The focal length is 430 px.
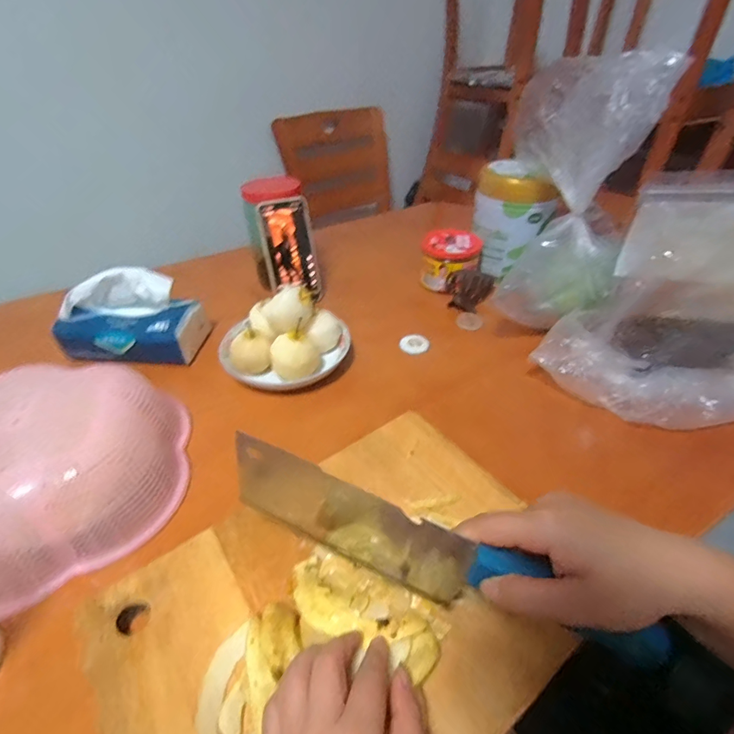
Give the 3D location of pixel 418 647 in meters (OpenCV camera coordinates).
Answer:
(0.035, 0.190, 0.289)

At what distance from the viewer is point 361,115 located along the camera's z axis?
141.1cm

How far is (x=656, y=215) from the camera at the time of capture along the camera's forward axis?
46.9 cm

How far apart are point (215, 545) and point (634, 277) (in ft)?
1.791

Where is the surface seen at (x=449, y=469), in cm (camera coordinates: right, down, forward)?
(8.2, 10.2, 42.5)

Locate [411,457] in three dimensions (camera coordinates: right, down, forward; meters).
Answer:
(0.045, 0.093, 0.438)

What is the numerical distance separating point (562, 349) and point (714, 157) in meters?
0.839

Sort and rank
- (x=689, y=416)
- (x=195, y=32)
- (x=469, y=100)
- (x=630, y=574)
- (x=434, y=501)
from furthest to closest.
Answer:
1. (x=469, y=100)
2. (x=195, y=32)
3. (x=689, y=416)
4. (x=434, y=501)
5. (x=630, y=574)

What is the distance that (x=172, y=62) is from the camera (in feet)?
4.055

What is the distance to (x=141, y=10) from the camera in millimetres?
1145

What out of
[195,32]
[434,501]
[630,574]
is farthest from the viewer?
[195,32]

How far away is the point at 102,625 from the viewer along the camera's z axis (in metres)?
0.320

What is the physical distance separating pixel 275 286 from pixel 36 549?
44.6 cm

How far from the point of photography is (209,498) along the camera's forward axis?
17.31 inches

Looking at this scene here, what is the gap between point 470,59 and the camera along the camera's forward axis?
2.024 m

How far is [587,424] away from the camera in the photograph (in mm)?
500

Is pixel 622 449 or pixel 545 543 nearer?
pixel 545 543

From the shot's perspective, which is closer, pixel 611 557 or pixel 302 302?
pixel 611 557

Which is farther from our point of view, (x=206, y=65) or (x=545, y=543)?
(x=206, y=65)

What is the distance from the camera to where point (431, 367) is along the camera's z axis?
0.587 metres

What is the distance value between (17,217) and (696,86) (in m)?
1.858

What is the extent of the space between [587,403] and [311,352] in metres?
0.343

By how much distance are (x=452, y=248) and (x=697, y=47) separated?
3.219ft
